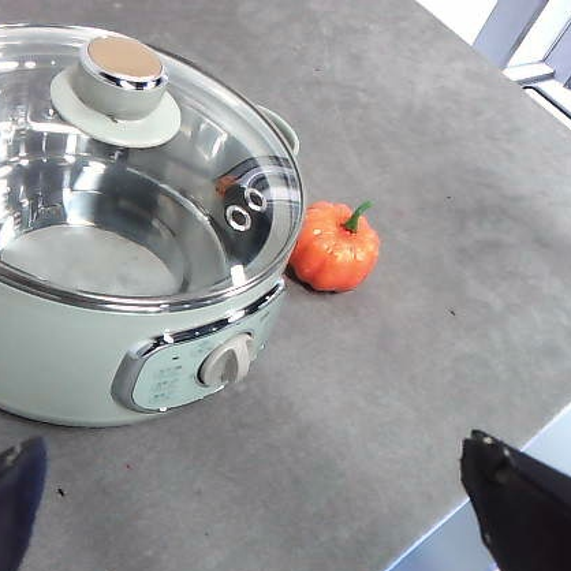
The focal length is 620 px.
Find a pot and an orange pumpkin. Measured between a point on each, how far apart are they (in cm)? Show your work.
Pot: pixel (88, 205), depth ≈ 48.5 cm
Orange pumpkin: pixel (333, 256), depth ≈ 52.3 cm
Offset across the image ≈ 20.0 cm
Depth offset = 52.3 − 48.5 = 3.8 cm
Total distance = √(offset across the image² + depth offset²) = √(20.0² + 3.8²) = 20.4 cm
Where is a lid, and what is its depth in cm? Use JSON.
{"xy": [73, 160], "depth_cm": 45.1}
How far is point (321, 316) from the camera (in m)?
0.534
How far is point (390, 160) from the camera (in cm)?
72.2
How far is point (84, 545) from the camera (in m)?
0.360
